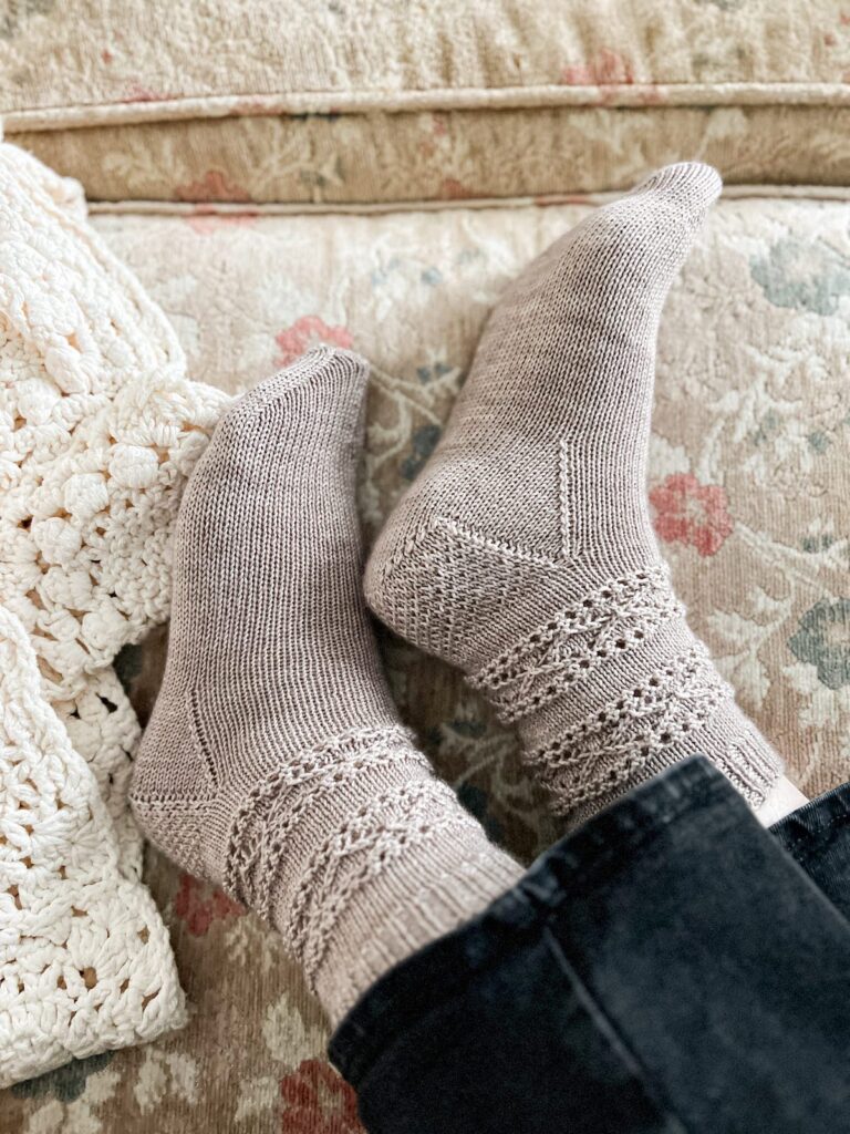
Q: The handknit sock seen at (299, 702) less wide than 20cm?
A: Yes
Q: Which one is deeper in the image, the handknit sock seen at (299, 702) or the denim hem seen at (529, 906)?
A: The handknit sock
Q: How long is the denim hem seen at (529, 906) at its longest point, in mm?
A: 152mm
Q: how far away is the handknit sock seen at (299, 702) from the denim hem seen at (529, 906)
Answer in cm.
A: 14.0cm
